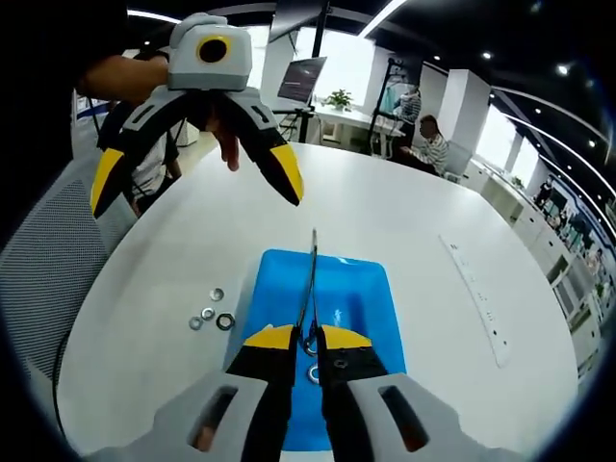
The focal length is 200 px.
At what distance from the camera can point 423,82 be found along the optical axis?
2757mm

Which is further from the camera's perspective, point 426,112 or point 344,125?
point 426,112

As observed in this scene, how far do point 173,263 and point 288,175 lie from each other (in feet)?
0.62

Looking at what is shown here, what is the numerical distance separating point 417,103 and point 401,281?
6.817 ft

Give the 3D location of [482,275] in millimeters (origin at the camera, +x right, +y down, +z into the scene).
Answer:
(345, 80, 290)

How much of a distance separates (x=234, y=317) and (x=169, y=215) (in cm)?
22.0

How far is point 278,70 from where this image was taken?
3023 mm

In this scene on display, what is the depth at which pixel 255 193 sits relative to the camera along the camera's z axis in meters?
0.37

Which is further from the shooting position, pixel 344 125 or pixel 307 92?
pixel 344 125

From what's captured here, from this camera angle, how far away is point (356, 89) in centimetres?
324.4

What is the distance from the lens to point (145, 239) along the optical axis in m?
0.23

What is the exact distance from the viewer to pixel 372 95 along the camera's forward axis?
3.28 meters

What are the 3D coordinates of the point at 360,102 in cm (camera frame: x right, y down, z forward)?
(104.0, -270.5, 341.1)

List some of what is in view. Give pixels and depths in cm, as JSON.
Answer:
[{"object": "container", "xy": [361, 290], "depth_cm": 21.6}, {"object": "tweezers", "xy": [310, 279], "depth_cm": 20.9}]

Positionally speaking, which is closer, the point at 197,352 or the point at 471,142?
the point at 197,352

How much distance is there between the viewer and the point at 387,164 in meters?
0.68

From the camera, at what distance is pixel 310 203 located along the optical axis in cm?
37.2

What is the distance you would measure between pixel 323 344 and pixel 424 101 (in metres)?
4.68
